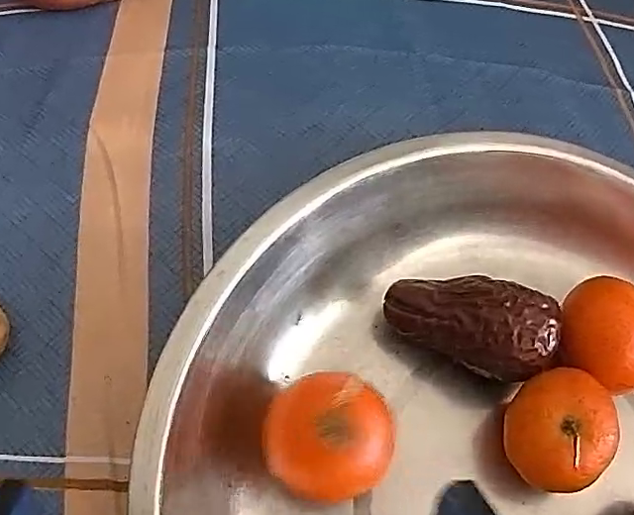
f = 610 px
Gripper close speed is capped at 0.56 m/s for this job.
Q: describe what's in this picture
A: A shiny round dish holds three orange fruits and a dark brown wrinkled item that looks like a date, on a blue cloth with tan, brown and white stripes, with bits of other objects at the edges of the frame.
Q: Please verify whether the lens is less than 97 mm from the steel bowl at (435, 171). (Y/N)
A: N
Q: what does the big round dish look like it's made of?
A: It looks like shiny metal, probably stainless steel.
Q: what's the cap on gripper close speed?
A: It's capped at 0.56 m/s.
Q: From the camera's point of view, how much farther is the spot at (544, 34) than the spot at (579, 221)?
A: Something like 73 mm.
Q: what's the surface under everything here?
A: blue cloth with tan, brown and white stripes
